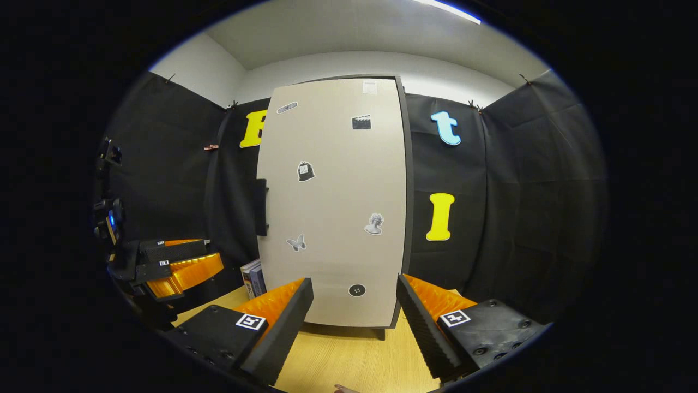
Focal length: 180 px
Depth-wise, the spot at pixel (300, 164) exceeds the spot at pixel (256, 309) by 267 mm.
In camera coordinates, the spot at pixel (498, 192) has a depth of 725 mm.
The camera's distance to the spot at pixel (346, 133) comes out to 344 mm.
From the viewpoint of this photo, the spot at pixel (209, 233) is 810 mm away.
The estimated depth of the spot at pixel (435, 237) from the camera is 861 mm.
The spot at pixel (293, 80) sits 940 mm from the camera.
